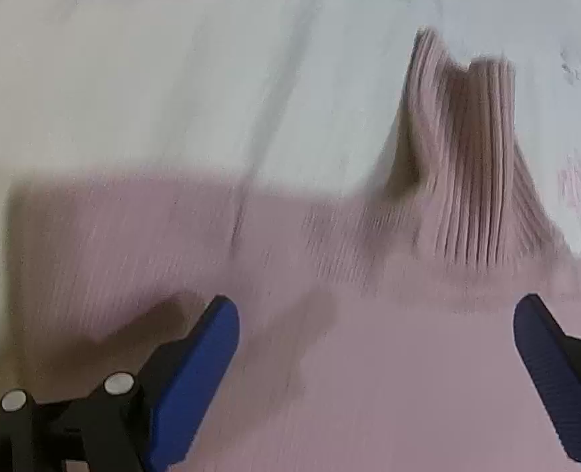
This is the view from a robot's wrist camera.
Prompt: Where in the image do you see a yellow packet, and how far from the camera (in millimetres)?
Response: I can't answer that: there isn't a yellow packet in the photo.

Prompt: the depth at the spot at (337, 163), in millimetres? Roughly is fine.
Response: Around 195 millimetres.

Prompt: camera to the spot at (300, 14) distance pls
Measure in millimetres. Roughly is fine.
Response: That's 192 millimetres.

